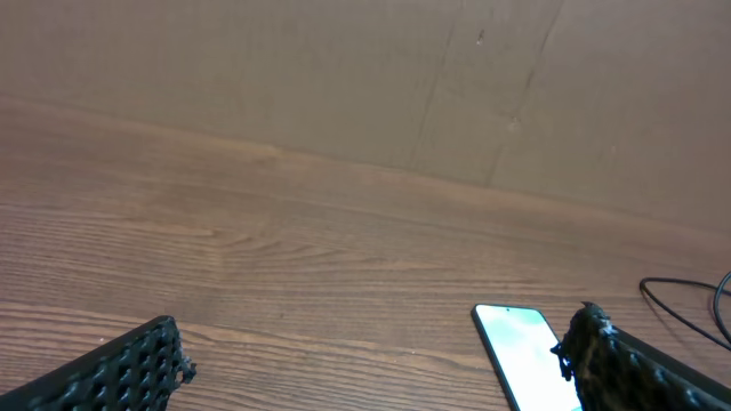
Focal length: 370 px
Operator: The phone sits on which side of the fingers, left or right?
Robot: right
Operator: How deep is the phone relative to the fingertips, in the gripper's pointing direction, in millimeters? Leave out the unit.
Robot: 188
